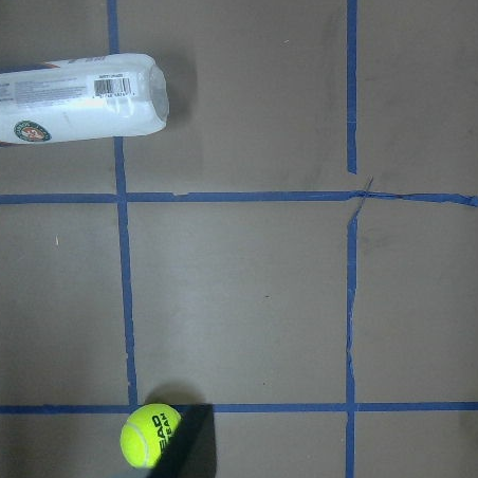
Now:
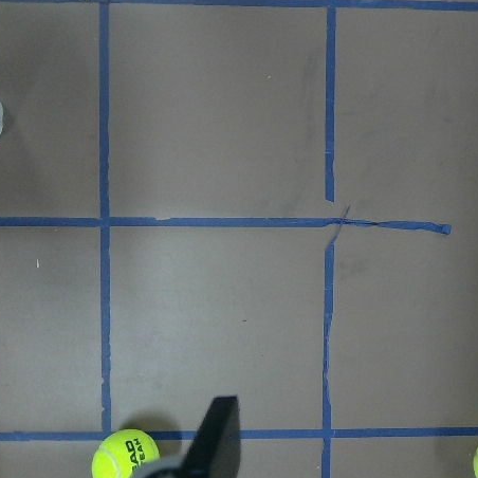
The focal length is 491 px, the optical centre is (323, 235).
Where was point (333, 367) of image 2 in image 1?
[357, 342]
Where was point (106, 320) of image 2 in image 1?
[127, 297]
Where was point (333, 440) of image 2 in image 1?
[357, 413]
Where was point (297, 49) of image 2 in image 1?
[316, 9]
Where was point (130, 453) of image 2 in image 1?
[157, 427]
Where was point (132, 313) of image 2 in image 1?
[153, 290]
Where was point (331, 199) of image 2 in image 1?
[353, 171]
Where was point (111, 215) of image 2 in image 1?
[128, 190]
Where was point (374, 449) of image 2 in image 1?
[398, 423]
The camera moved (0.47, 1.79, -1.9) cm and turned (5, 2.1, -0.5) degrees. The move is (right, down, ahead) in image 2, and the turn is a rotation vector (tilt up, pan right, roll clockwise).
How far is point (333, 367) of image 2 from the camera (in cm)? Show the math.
Match in image 1: (357, 342)
Lens distortion: small
Corrected for the turn = (357, 342) rotated by (-5, -2.1, 0.5) degrees = (338, 388)
Parallax in y = 388 - 367 = 21 px
Pixels from centre = 388 - 235 = 153 px
Depth = (focal length · move down - pixels from centre · move ahead) / parallax = (491 · 1.79 - 153 · (-1.9)) / 21 = (878.89 - (-290.7)) / 21 = 1169.59 / 21 = 55.7 cm
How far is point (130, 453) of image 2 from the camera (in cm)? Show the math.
Match in image 1: (157, 427)
Lens distortion: small
Corrected for the turn = (157, 427) rotated by (-5, -2.1, 0.5) degrees = (128, 480)
Parallax in y = 480 - 453 = 27 px
Pixels from centre = 480 - 235 = 245 px
Depth = (focal length · move down - pixels from centre · move ahead) / parallax = (491 · 1.79 - 245 · (-1.9)) / 27 = (878.89 - (-465.5)) / 27 = 1344.39 / 27 = 49.8 cm
